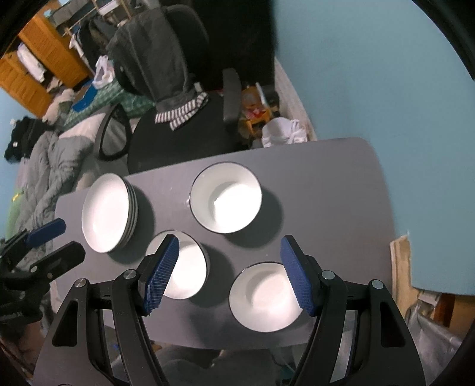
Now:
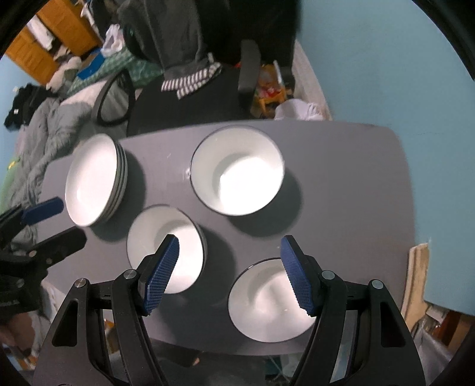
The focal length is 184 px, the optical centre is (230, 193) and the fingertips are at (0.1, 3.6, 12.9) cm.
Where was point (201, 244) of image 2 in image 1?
[204, 258]
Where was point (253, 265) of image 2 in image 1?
[246, 269]
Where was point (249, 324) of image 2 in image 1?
[250, 319]
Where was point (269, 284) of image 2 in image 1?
[263, 285]
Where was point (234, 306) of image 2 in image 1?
[235, 305]
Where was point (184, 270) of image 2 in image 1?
[191, 280]
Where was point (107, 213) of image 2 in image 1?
[122, 242]
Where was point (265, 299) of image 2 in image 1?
[261, 297]
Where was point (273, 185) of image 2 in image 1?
[256, 204]
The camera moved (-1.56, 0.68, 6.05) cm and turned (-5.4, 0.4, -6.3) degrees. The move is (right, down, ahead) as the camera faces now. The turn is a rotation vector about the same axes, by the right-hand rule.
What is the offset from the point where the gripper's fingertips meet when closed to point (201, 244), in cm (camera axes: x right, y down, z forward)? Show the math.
Match in image 1: (204, 258)
Lens distortion: small
Without the rotation = (204, 258) rotated by (5.4, -0.4, 6.3) degrees = (198, 236)
Disparity in y = 236 - 244 = -8 px, too small to triangulate
Depth by eye ≈ 19.6 cm
Right of the camera ≈ -3.2 cm
Down from the camera ≈ 5.6 cm
Offset = (right, down, depth) - fingertips = (-3.2, 5.6, 19.6) - (0.1, 3.6, 12.9) = (-3.3, 2.0, 6.7) cm
Between the fingers? no
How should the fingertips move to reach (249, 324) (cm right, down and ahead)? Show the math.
Match in image 1: (250, 319)
Lens distortion: significant, but it mostly cancels in the depth
Without the rotation = (250, 319) rotated by (5.4, -0.4, 6.3) degrees = (235, 296)
Disparity in y = 296 - 324 = -28 px
Pixels from centre = 296 - 193 = 103 px
Depth = (focal length * move down - pixels from centre * move ahead) / disparity = (184 * 0.68 - 103 * 6.05) / (-28) = (125.12 - 623.15) / (-28) = -498.03 / (-28) = 17.8 cm
Right of the camera ≈ 2.4 cm
Down from the camera ≈ 15.8 cm
Offset = (right, down, depth) - fingertips = (2.4, 15.8, 17.8) - (0.1, 3.6, 12.9) = (2.3, 12.2, 4.9) cm
Between the fingers? no
